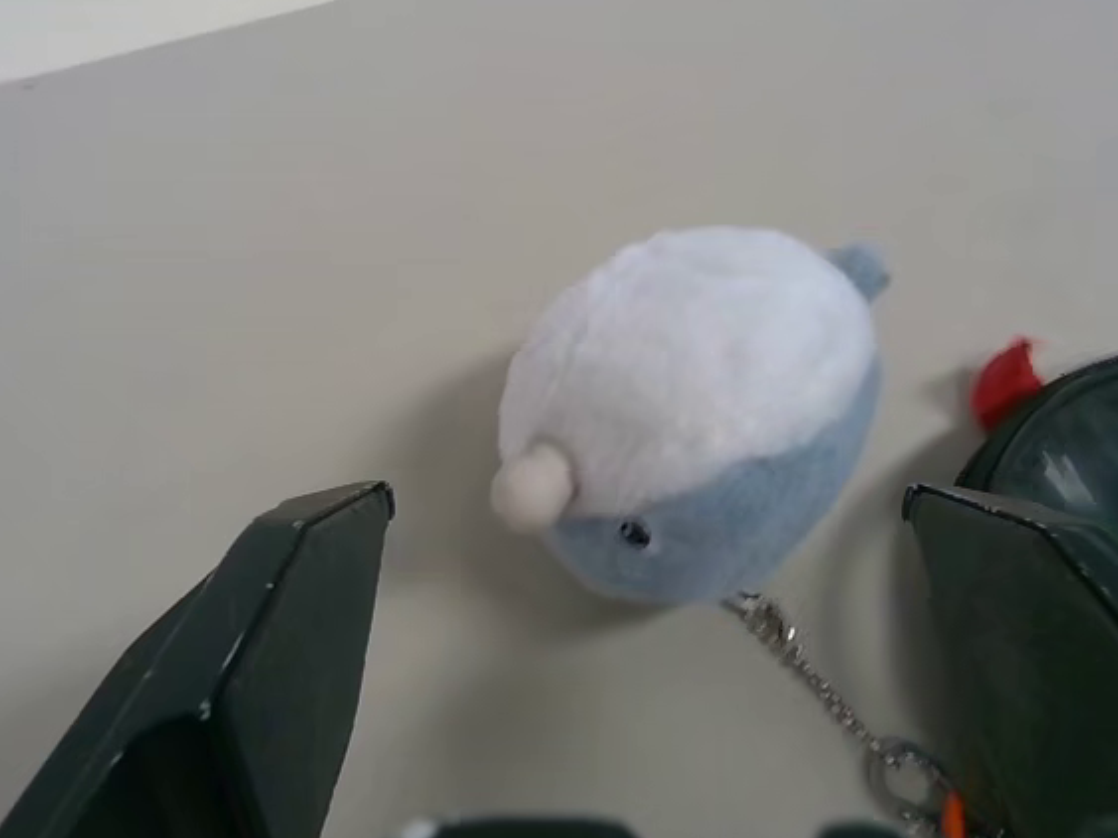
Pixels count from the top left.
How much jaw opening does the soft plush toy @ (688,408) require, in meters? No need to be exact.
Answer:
0.06 meters
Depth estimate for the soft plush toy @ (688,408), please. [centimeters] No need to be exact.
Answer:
12 centimeters
